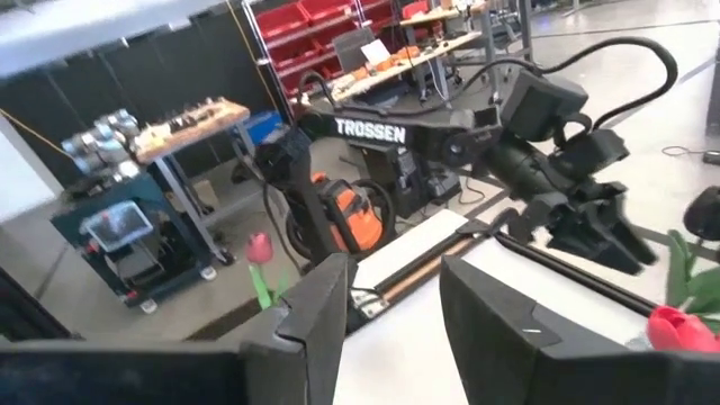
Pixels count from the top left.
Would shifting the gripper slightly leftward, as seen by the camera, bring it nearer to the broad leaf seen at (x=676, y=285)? No
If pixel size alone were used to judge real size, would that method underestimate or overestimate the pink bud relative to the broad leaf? Underestimate
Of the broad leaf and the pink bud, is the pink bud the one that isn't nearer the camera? Yes
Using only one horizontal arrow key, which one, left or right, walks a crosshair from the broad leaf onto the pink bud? Left
